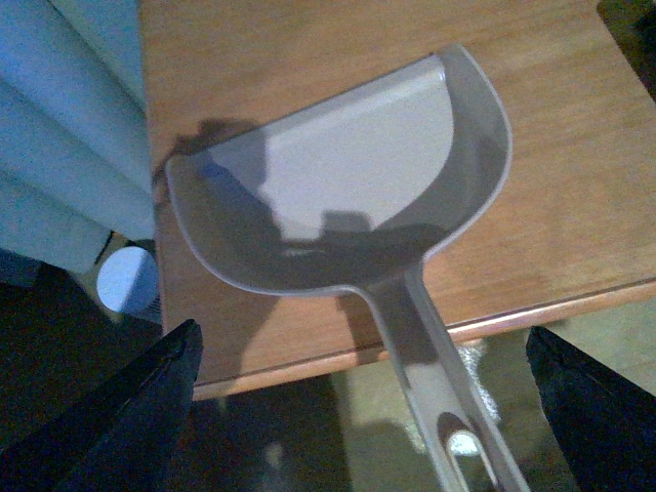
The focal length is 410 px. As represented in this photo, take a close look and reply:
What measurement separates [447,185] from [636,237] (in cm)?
12.2

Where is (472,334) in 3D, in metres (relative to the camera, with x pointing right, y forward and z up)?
(0.092, 0.260, -0.053)

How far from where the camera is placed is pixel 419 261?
0.211 meters

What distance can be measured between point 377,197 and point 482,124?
0.085 meters

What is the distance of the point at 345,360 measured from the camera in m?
0.266

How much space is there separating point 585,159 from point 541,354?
0.775 feet

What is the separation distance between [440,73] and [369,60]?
0.192 ft

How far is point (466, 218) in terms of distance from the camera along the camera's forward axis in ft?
0.725

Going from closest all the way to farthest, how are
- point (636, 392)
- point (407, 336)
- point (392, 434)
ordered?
point (636, 392) < point (407, 336) < point (392, 434)

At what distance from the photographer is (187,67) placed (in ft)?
1.182

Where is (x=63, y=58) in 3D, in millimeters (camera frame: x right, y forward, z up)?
(-272, 417, 199)

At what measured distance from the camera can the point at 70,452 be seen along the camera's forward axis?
0.204 ft

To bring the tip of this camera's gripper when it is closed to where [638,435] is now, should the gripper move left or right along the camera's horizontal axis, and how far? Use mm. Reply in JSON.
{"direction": "right", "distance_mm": 44}

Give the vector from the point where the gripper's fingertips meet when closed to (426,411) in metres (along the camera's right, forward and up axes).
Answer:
(0.035, 0.077, -0.049)

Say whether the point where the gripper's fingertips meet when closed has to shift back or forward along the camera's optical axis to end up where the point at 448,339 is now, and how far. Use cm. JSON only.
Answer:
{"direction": "forward", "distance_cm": 8.4}

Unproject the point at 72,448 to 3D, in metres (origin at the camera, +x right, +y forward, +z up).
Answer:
(-0.040, 0.063, -0.031)

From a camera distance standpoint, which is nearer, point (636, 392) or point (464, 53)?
point (636, 392)

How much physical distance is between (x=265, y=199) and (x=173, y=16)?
217 mm

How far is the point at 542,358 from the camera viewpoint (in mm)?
96

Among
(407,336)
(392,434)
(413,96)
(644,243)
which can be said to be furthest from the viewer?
(392,434)

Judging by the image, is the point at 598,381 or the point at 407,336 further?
the point at 407,336

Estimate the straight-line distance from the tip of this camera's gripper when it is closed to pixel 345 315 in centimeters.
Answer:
17.0

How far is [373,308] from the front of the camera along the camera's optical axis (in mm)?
204

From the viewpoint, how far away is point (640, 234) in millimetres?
258

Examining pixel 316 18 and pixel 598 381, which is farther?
pixel 316 18

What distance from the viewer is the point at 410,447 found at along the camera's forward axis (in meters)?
0.725

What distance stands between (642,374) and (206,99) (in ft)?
2.710
